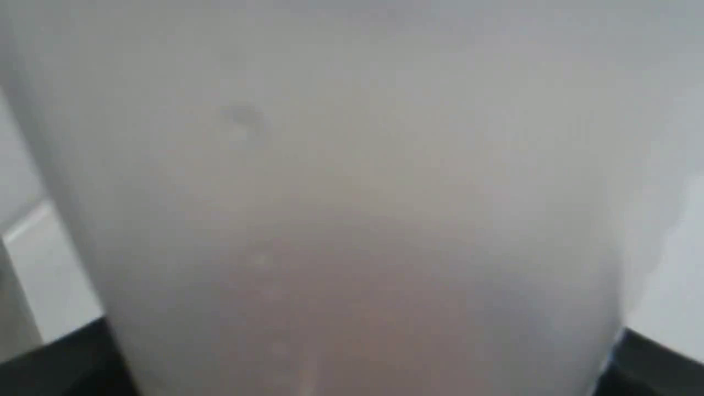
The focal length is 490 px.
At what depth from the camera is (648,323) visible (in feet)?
0.65

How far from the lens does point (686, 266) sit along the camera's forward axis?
0.734 feet

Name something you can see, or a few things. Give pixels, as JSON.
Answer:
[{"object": "blurred bottle", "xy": [352, 192]}]

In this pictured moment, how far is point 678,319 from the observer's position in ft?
0.65

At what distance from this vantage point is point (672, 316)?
0.20 metres

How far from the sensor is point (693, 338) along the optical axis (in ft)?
0.63
